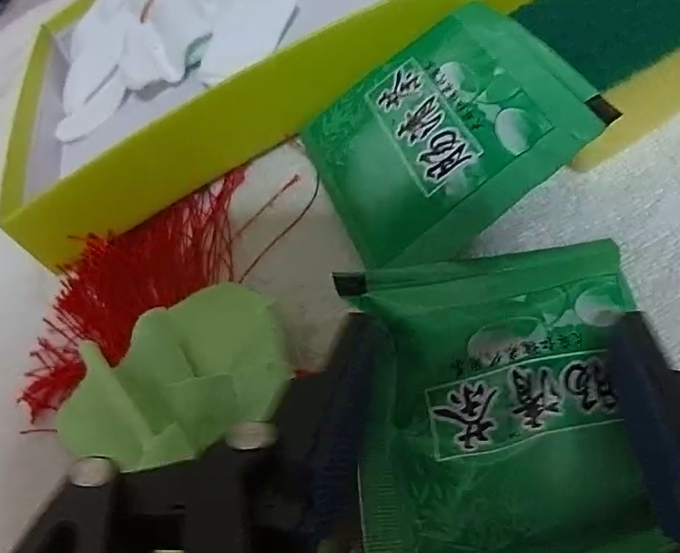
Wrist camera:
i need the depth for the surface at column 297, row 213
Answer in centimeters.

17.2cm

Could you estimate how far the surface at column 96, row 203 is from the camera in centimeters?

17.7cm

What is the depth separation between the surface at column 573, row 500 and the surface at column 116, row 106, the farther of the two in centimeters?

13.8cm

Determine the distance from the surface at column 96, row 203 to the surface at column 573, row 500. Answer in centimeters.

16.3cm

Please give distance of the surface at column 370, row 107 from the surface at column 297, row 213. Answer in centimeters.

3.9cm

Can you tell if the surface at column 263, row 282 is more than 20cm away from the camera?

No

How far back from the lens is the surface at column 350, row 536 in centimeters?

11.1cm

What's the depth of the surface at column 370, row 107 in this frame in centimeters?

16.0cm

